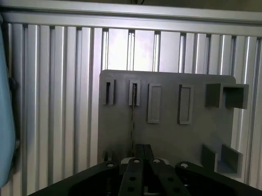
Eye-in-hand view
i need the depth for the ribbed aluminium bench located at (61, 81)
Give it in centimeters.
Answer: That's 24.5cm.
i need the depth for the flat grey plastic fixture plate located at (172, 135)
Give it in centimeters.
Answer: That's 24.6cm.
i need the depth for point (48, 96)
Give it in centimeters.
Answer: That's 24.4cm.
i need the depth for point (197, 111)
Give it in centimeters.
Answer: That's 24.5cm.
